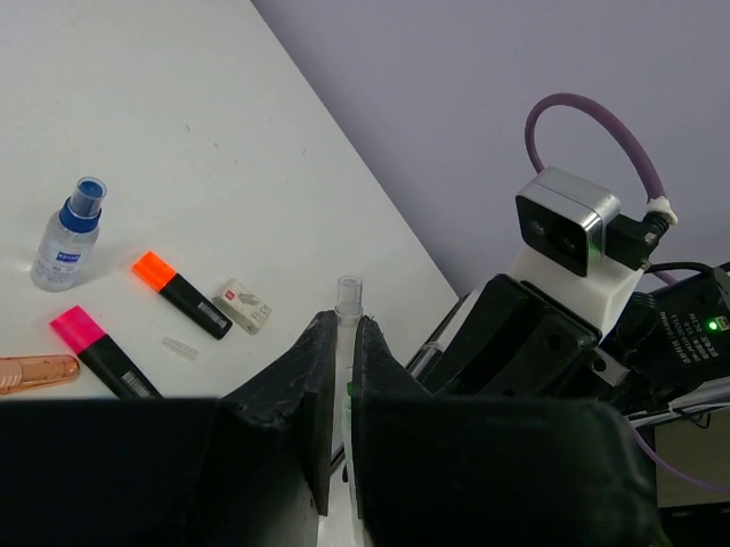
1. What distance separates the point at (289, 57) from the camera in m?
Approximately 0.757 m.
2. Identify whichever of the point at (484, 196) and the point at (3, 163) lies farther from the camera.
The point at (484, 196).
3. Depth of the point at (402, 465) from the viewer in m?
Approximately 0.031 m.
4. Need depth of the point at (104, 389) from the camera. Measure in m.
Approximately 0.354 m.
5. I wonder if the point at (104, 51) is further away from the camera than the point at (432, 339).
Nope.
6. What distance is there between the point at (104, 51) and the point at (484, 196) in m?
Approximately 0.550 m.
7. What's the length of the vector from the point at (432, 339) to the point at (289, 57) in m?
Approximately 0.527 m.
